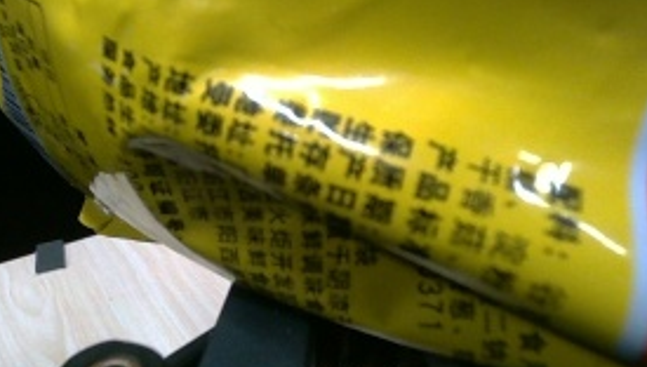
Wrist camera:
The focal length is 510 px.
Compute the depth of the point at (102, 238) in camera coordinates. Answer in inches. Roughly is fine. Approx. 16 in
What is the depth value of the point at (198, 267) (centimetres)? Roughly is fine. Approx. 37 cm
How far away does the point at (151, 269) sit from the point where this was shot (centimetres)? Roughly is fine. Approx. 37 cm
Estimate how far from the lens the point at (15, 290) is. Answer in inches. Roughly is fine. Approx. 14 in
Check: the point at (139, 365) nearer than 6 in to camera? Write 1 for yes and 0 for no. 1
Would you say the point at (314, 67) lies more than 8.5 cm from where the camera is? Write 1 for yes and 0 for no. 0
